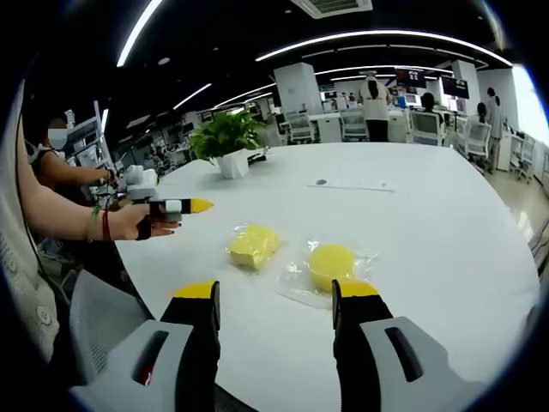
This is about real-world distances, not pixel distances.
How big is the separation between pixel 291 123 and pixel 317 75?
3.58 metres

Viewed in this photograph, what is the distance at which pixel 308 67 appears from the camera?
4.66 m

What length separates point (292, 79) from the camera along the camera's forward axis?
4778 mm

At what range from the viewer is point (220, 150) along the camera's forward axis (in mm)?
779

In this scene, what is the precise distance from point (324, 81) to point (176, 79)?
4779mm

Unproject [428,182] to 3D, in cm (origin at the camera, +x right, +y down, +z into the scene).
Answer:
(49.6, -6.6, 43.0)

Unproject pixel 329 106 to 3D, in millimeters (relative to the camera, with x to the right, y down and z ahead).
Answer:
(1697, -3000, 4931)

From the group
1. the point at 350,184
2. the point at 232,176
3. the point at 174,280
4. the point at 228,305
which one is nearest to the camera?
the point at 228,305

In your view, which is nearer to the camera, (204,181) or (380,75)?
(204,181)

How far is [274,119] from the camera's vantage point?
5.25 metres

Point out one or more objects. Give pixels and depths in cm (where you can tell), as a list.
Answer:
- yellow square silicone block (254,245): 34.0 cm
- clear plastic bag (300,283)
- white round table (446,249)
- yellow round silicone block (332,263): 25.9 cm

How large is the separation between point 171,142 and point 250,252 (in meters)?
6.47

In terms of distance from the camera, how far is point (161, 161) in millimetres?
5108

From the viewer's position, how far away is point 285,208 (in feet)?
1.69

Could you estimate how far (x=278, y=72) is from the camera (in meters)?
4.79

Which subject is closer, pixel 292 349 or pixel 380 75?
pixel 292 349

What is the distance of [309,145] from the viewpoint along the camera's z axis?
44.77 inches

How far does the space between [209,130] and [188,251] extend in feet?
1.79
